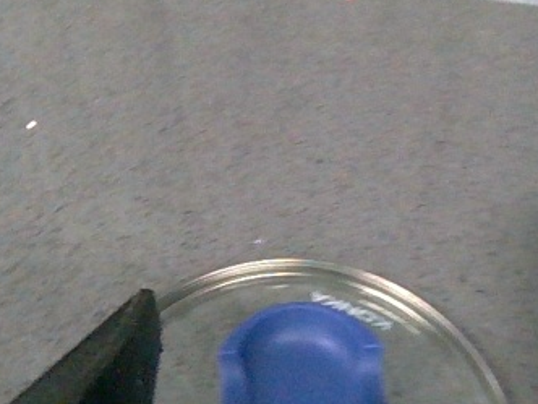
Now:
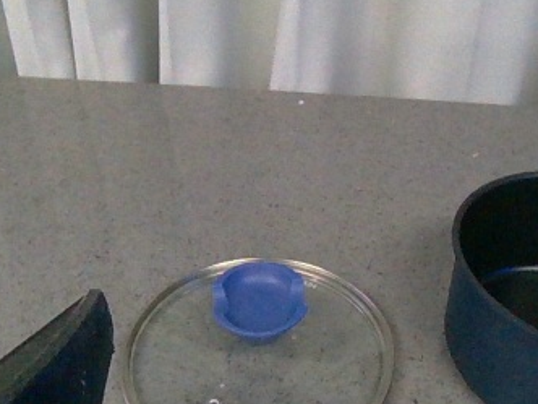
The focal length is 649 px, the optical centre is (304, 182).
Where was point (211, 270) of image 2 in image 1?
[219, 278]
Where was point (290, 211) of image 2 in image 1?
[339, 171]
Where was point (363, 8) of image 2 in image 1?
out of view
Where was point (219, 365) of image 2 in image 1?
out of view
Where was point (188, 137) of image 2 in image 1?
[192, 41]
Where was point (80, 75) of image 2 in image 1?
out of view
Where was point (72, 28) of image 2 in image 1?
out of view
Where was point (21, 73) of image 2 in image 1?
out of view
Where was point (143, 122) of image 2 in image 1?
[129, 16]
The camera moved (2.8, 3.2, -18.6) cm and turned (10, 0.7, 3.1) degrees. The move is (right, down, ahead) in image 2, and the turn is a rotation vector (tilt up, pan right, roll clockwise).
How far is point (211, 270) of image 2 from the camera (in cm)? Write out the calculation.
In image 1: (219, 278)
Lens distortion: small
Corrected for the turn = (219, 278) rotated by (-10, -0.7, -3.1) degrees = (216, 403)
Shift in y = 403 − 270 = 133 px
Pixels from centre = 403 − 182 = 221 px
Depth = (focal length × move down − pixels from centre × move ahead) / shift = (649 × 3.2 − 221 × (-18.6)) / 133 = (2076.8 − (-4110.6)) / 133 = 6187.4 / 133 = 46.5 cm
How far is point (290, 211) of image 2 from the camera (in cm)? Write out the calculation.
In image 1: (339, 171)
Lens distortion: small
Corrected for the turn = (339, 171) rotated by (-10, -0.7, -3.1) degrees = (334, 283)
Shift in y = 283 − 211 = 72 px
Pixels from centre = 283 − 182 = 101 px
Depth = (focal length × move down − pixels from centre × move ahead) / shift = (649 × 3.2 − 101 × (-18.6)) / 72 = (2076.8 − (-1878.6)) / 72 = 3955.4 / 72 = 54.9 cm
